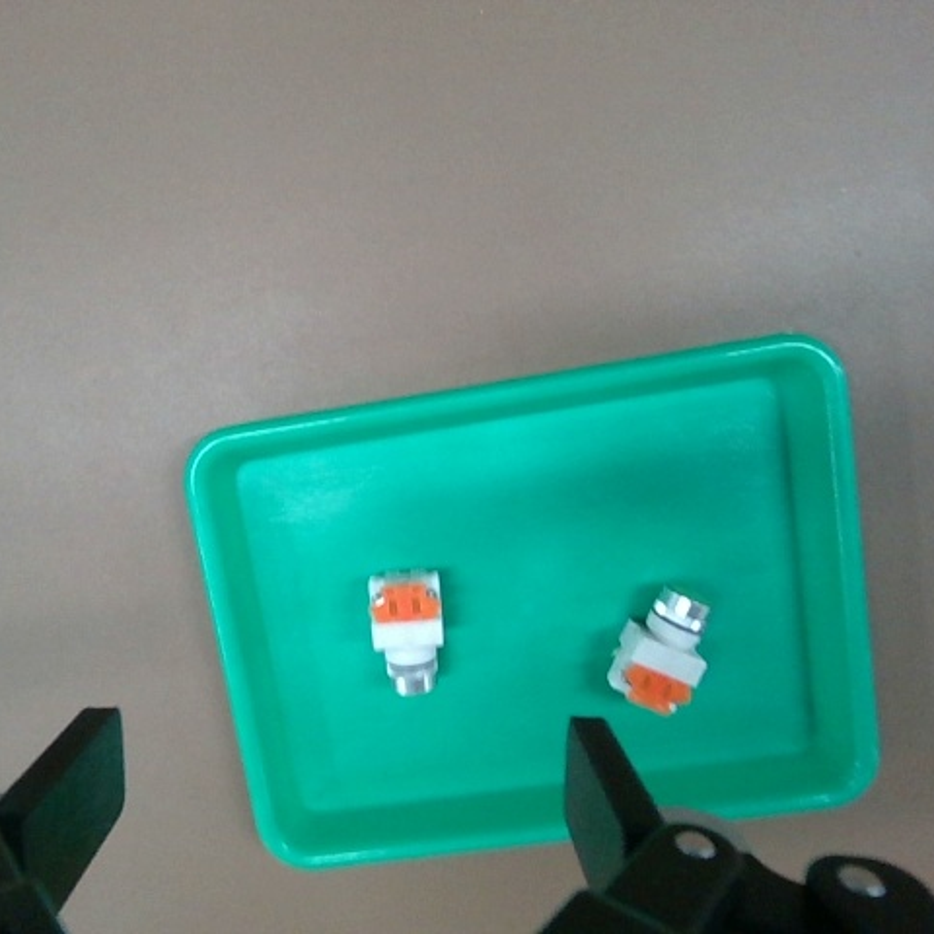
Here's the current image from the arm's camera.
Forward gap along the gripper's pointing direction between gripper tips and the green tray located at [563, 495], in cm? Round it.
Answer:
Approx. 25 cm.
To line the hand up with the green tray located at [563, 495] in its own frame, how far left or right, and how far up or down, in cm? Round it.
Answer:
It's 10 cm right and 3 cm up in the gripper's frame.
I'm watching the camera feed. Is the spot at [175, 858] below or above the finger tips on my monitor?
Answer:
In the image, the spot at [175, 858] is below the finger tips.
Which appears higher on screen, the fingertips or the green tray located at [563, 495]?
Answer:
In the photo, the green tray located at [563, 495] appears higher than the fingertips.
